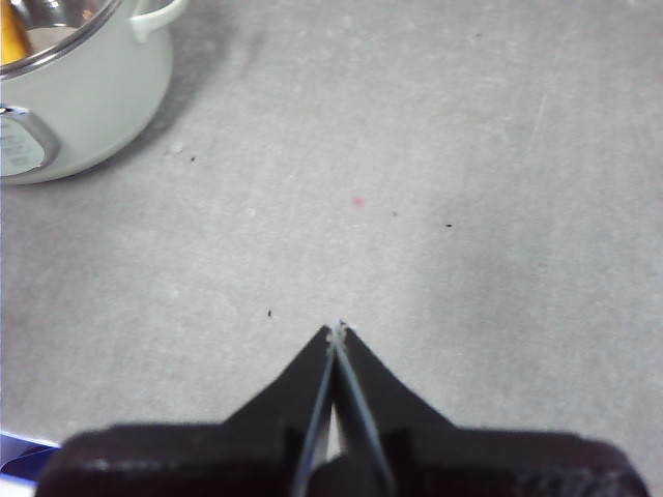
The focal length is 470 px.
- point (540, 113) depth estimate: 0.507 meters
- farther item, point (106, 192) vs point (599, 109): point (599, 109)
- camera depth of the pot at (94, 93): 0.346 meters
- point (416, 419) camera range: 0.082 meters
- point (429, 347) range from camera: 0.400 meters
- larger camera distance point (49, 384) or point (636, 233): point (636, 233)
- Euclidean distance point (540, 113) to the pot at (94, 93): 0.429 meters
